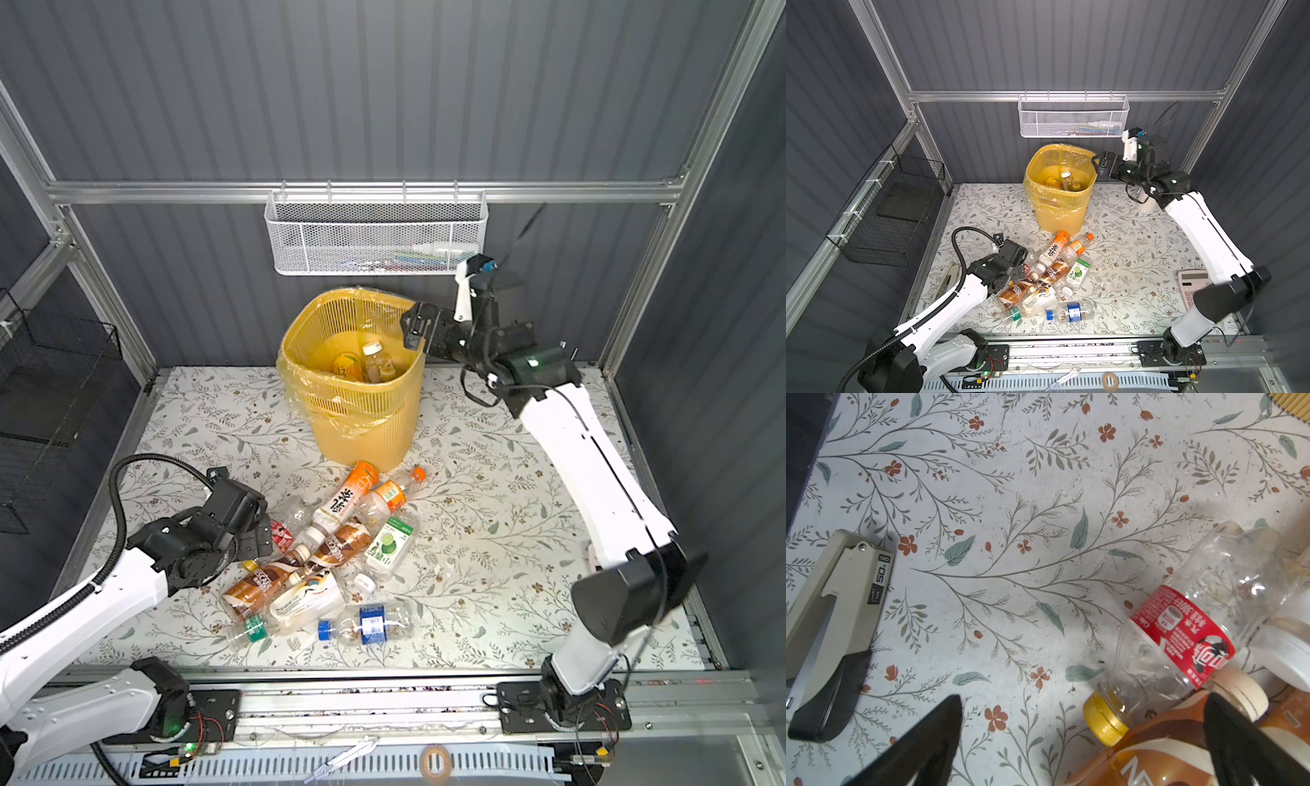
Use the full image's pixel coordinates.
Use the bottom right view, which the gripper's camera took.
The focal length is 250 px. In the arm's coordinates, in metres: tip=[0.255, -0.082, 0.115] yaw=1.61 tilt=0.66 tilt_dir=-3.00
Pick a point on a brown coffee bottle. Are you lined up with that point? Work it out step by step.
Brown coffee bottle: pixel (1147, 762)
Where the gripper would land if lowered straight down: (1089, 662)
Error right in the image ≈ 0.035 m
Error up in the image ≈ -0.044 m
Image right, in the arm's axes = (cos(yaw), sin(yaw)) = (cos(1.61), sin(1.61)) = (-0.039, 0.999)
Image up, in the arm's axes = (-sin(yaw), cos(yaw)) = (-0.999, -0.039)
Move = error right × image right + error up × image up = 0.035 × (-0.039, 0.999) + (-0.044) × (-0.999, -0.039) = (0.043, 0.037) m
Goal = tip + move = (0.255, -0.082) + (0.043, 0.037) = (0.298, -0.045) m
Distance to move = √(0.043² + 0.037²) = 0.057 m
Lined up (within 0.02 m)? 0.057 ≥ 0.02, so no
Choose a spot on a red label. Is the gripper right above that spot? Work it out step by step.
Red label: pixel (1181, 638)
Where the gripper would land if lowered straight down: (1089, 662)
Error right in the image ≈ 0.054 m
Error up in the image ≈ 0.022 m
Image right, in the arm's axes = (cos(yaw), sin(yaw)) = (cos(1.61), sin(1.61)) = (-0.039, 0.999)
Image up, in the arm's axes = (-sin(yaw), cos(yaw)) = (-0.999, -0.039)
Move = error right × image right + error up × image up = 0.054 × (-0.039, 0.999) + 0.022 × (-0.999, -0.039) = (-0.024, 0.053) m
Goal = tip + move = (0.255, -0.082) + (-0.024, 0.053) = (0.231, -0.029) m
Distance to move = √((-0.024)² + 0.053²) = 0.058 m
Lined up (within 0.02 m)? 0.058 ≥ 0.02, so no
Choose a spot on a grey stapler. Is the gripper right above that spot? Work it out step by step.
Grey stapler: pixel (815, 630)
Where the gripper would land if lowered straight down: (1089, 662)
Error right in the image ≈ -0.218 m
Error up in the image ≈ 0.027 m
Image right, in the arm's axes = (cos(yaw), sin(yaw)) = (cos(1.61), sin(1.61)) = (-0.039, 0.999)
Image up, in the arm's axes = (-sin(yaw), cos(yaw)) = (-0.999, -0.039)
Move = error right × image right + error up × image up = -0.218 × (-0.039, 0.999) + 0.027 × (-0.999, -0.039) = (-0.018, -0.219) m
Goal = tip + move = (0.255, -0.082) + (-0.018, -0.219) = (0.237, -0.301) m
Distance to move = √((-0.018)² + (-0.219)²) = 0.220 m
Lined up (within 0.02 m)? 0.220 ≥ 0.02, so no
